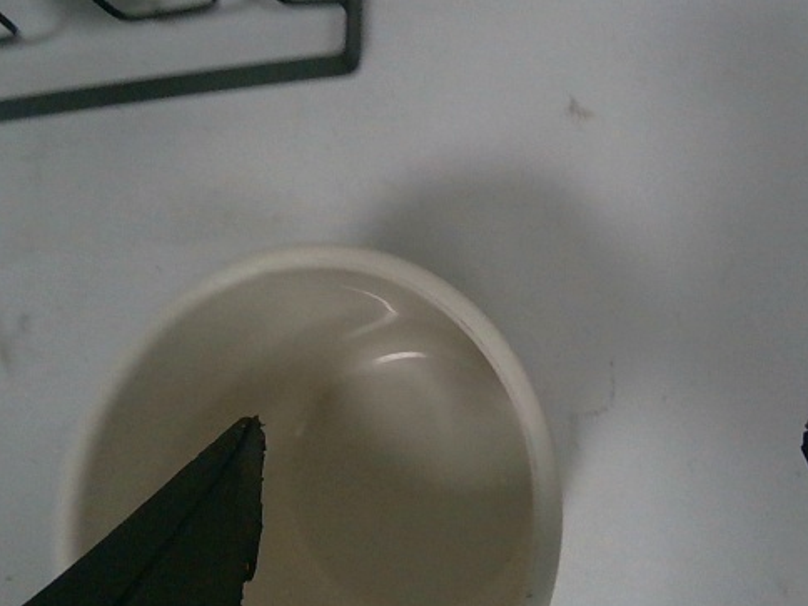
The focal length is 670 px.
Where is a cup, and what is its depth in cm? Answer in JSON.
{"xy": [409, 546], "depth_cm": 19.5}
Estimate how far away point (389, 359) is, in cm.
21.2
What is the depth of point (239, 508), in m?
0.09
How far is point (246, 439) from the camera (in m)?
0.09
